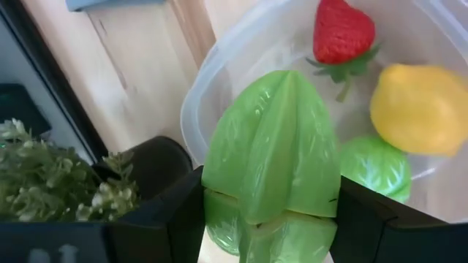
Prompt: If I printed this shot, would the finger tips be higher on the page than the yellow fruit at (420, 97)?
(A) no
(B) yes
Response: (A)

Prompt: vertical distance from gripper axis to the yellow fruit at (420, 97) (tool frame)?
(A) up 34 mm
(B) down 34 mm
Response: (A)

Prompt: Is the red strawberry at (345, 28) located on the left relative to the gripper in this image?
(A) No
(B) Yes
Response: (A)

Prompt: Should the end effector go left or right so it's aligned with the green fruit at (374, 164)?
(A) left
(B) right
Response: (B)

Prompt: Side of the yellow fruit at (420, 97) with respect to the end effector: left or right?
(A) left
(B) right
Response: (B)

